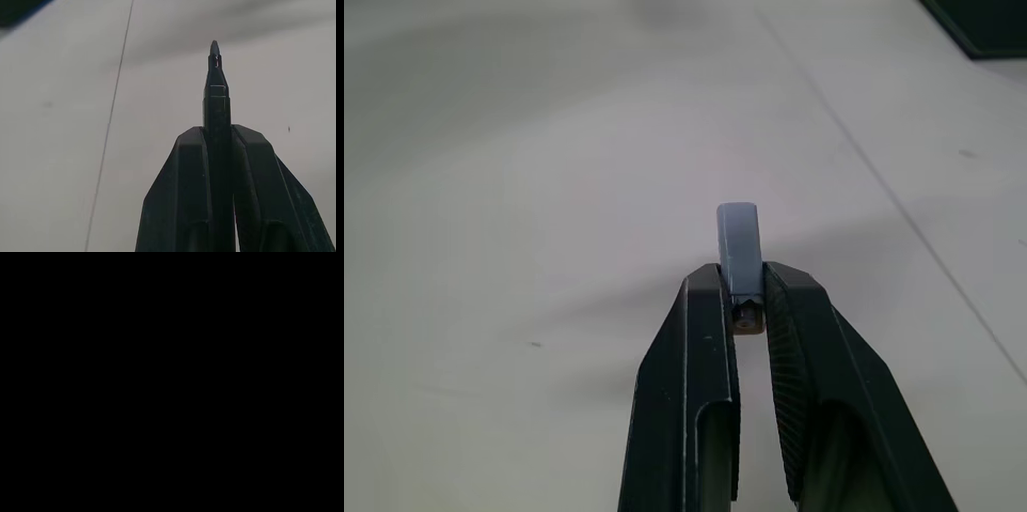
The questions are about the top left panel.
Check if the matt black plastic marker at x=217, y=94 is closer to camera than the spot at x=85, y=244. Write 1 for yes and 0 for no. 1
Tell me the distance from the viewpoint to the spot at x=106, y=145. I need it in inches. 10.4
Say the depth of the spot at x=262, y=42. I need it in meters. 0.235
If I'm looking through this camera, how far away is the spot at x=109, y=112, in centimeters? 28.0
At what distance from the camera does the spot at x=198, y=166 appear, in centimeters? 7.0
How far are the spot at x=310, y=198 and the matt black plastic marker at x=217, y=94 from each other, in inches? 1.7
